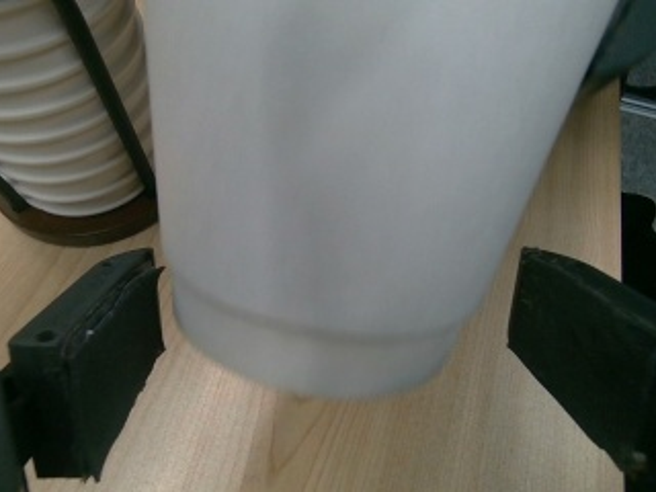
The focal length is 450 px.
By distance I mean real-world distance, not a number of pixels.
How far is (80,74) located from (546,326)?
160mm

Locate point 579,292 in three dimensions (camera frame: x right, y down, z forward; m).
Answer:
(0.044, 0.008, 0.082)

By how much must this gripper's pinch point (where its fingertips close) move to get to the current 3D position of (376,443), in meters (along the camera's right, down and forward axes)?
(0.019, 0.070, 0.062)

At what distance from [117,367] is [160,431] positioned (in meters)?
0.112

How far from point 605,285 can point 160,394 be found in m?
0.160

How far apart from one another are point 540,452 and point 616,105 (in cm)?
21.1

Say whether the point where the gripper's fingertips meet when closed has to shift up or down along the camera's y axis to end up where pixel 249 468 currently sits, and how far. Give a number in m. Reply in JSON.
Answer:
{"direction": "down", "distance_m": 0.077}

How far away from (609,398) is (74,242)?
211 mm

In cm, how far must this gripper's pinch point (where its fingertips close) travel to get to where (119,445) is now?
11.9

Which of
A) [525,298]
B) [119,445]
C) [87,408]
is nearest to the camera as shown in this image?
[87,408]

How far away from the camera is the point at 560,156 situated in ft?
0.842

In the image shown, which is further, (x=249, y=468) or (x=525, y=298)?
(x=249, y=468)

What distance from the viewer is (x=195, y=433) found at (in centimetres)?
17.1

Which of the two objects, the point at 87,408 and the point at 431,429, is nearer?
the point at 87,408

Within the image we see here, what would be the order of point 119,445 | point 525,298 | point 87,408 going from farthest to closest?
point 119,445 > point 525,298 > point 87,408

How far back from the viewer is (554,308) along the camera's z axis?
8.8 cm

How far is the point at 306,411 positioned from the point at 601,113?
242mm

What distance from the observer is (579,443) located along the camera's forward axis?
0.602ft

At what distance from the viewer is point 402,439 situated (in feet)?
0.584

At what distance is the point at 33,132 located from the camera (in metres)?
0.156

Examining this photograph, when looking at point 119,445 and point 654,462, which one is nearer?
point 654,462

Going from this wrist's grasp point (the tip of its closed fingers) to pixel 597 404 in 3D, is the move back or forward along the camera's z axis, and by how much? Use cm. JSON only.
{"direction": "back", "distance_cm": 3.5}

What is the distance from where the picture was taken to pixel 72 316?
2.63 inches

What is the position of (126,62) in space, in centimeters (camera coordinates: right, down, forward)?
(-7.6, -6.9, 16.1)

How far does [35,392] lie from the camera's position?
2.40 inches

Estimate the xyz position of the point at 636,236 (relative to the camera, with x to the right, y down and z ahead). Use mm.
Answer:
(232, -7, 356)

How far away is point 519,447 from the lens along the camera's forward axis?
0.592ft
